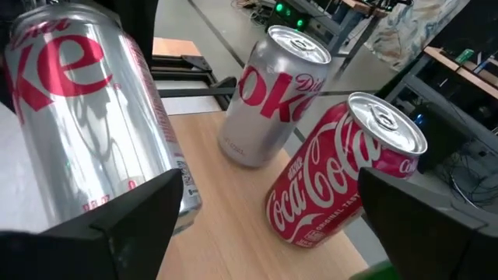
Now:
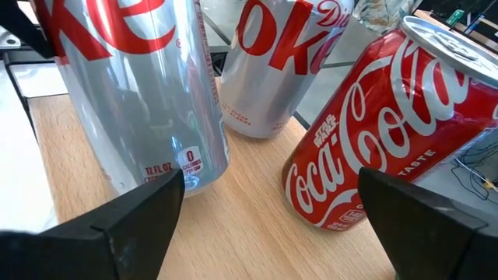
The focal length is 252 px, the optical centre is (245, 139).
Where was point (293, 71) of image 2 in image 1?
[279, 119]
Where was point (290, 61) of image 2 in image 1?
[276, 112]
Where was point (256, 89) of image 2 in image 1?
[250, 129]
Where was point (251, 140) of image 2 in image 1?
[245, 168]
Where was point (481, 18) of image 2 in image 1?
[490, 58]
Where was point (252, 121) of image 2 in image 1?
[246, 153]
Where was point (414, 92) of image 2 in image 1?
[347, 150]
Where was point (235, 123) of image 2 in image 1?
[233, 153]
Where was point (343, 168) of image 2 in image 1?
[305, 197]
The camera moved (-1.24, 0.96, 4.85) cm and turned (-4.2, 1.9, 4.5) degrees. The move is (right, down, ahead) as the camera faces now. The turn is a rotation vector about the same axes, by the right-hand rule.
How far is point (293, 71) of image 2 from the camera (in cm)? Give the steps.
In image 1: (279, 119)
Lens distortion: small
With the camera's turn undone = (279, 119) rotated by (4.2, -1.9, -4.5) degrees = (268, 98)
Shift in y = 98 - 71 = 27 px
Pixels from centre = 98 - 139 = -41 px
Depth = (focal length · move down - pixels from centre · move ahead) / shift = (252 · 0.96 - (-41) · 4.85) / 27 = (241.92 - (-198.85)) / 27 = 440.77 / 27 = 16.3 cm
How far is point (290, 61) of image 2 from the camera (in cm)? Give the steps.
In image 1: (276, 112)
Lens distortion: small
With the camera's turn undone = (276, 112) rotated by (4.2, -1.9, -4.5) degrees = (265, 91)
Shift in y = 91 - 61 = 30 px
Pixels from centre = 91 - 139 = -48 px
Depth = (focal length · move down - pixels from centre · move ahead) / shift = (252 · 0.96 - (-48) · 4.85) / 30 = (241.92 - (-232.8)) / 30 = 474.72 / 30 = 15.8 cm
